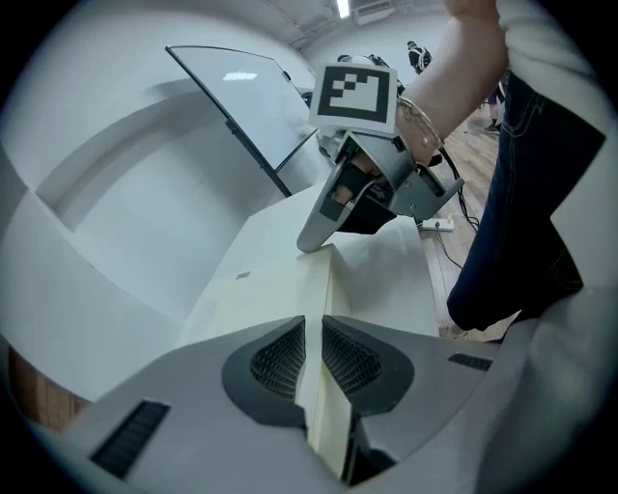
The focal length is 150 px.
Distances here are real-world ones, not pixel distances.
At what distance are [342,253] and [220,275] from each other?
1.383ft

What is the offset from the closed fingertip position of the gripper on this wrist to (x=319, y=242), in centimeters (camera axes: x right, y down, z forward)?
(0.2, -5.6, 5.2)

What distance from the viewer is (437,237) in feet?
2.732

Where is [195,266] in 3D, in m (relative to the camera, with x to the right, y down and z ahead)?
(-0.525, 0.101, 0.562)

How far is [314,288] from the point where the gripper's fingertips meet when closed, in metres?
0.034

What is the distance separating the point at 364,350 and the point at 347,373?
0.032 metres

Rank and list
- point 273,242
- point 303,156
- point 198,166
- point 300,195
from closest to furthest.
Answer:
point 273,242 < point 300,195 < point 198,166 < point 303,156

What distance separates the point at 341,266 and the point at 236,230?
29.86 inches

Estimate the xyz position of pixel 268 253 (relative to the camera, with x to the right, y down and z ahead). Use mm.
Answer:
(-102, 21, 350)

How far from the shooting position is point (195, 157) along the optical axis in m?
0.586

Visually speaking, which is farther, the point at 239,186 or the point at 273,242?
the point at 239,186

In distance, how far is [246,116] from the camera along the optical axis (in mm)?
534

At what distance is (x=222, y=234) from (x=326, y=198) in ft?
2.438

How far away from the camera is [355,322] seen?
9.2cm

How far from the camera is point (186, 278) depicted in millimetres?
521

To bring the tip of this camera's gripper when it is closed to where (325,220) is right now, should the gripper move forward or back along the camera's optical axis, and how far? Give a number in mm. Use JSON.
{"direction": "forward", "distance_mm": 31}

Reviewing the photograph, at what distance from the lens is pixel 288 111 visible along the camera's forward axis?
84.8cm

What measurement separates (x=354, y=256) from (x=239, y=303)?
0.175 m

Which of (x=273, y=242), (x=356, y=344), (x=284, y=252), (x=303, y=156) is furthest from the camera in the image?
(x=303, y=156)

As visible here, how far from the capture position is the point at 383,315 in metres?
0.139

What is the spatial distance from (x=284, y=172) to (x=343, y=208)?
4.087ft

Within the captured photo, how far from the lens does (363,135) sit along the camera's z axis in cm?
8.3

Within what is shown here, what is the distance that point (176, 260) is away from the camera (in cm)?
49.3

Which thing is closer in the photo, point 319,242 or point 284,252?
point 319,242

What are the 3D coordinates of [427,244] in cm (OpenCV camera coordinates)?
(81.1, -0.2, 85.1)

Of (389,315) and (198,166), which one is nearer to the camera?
(389,315)

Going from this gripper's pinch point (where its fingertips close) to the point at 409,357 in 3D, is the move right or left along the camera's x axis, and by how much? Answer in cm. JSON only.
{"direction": "right", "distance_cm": 3.5}
